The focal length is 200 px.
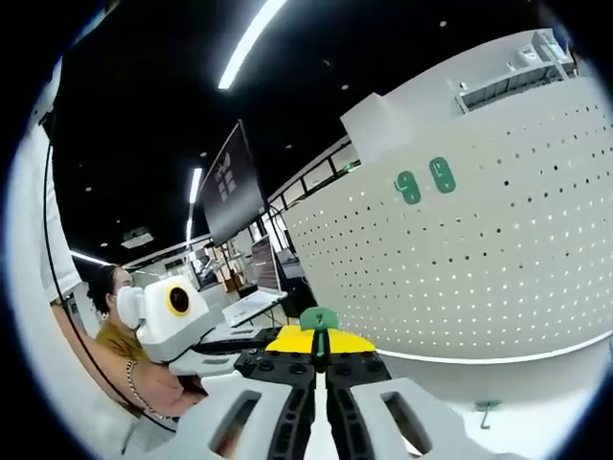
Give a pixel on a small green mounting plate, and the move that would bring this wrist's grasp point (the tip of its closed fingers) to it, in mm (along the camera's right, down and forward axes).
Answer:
(319, 318), offset (-10, -2, -6)

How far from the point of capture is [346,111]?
2853 millimetres

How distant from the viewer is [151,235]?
399.1 cm

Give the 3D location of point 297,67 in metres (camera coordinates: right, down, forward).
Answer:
(-0.238, -1.960, 1.752)

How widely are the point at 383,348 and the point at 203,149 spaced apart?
3145 mm

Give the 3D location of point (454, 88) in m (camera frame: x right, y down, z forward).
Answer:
(1.373, -1.478, 1.271)

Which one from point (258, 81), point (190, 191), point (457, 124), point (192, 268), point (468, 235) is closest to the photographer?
point (457, 124)

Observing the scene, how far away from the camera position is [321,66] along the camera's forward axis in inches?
71.57

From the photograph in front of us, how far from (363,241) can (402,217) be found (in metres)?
0.09

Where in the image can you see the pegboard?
(498,279)

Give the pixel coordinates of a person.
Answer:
(110, 331)

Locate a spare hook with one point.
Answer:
(488, 409)

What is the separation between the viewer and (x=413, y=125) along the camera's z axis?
2148 mm

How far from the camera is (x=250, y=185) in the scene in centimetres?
63.6

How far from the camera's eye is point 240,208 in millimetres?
715

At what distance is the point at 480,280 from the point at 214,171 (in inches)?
39.48

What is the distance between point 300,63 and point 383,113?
4.369 ft

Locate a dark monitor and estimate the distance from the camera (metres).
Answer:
(235, 187), 0.710 metres

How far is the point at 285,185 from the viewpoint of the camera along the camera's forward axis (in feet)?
16.00

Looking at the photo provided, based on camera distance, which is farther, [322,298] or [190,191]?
[190,191]

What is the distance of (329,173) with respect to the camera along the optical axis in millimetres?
4036

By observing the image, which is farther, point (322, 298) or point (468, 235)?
point (322, 298)
